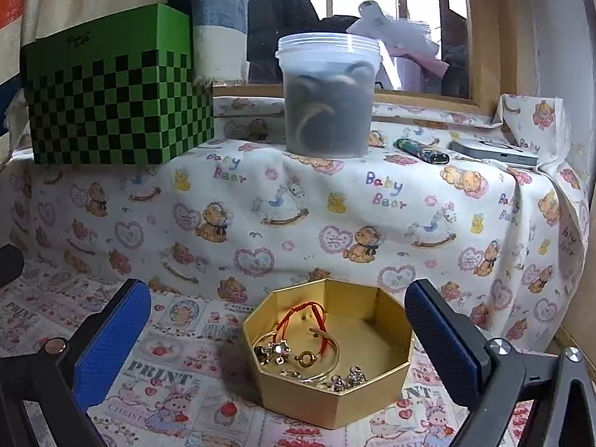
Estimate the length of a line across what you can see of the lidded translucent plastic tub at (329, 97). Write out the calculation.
True span ≈ 7.9 cm
Edge pixels: (283, 93), (374, 96)
Span in pixels = √((374 − 283)² + (96 − 93)²) = 91 px
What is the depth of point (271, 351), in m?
0.209
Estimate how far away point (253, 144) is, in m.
0.281
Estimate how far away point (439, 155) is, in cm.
23.9
